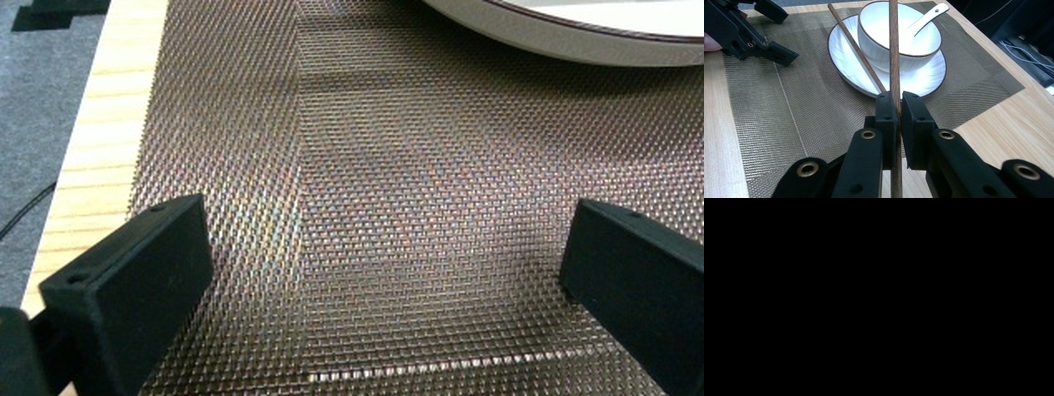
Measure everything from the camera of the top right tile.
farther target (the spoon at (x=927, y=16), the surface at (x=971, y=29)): The surface at (x=971, y=29)
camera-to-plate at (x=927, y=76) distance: 285 mm
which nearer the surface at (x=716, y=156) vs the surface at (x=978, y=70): The surface at (x=716, y=156)
